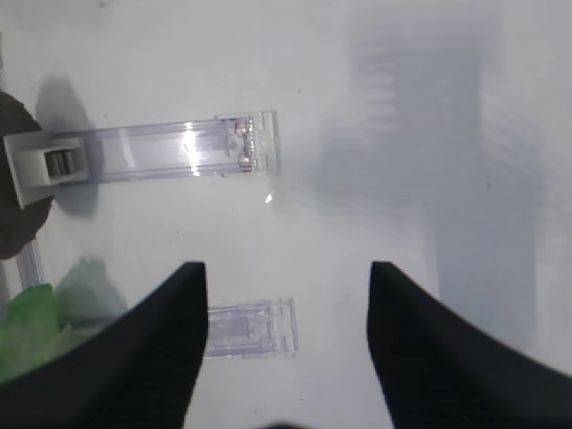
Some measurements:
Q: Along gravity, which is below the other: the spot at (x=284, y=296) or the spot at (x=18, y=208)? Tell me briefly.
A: The spot at (x=284, y=296) is lower.
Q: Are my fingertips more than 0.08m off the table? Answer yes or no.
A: Yes
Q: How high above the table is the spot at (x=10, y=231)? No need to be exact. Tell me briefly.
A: It's 0.06m up.
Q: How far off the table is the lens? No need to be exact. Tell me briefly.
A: The camera is at 0.27m.
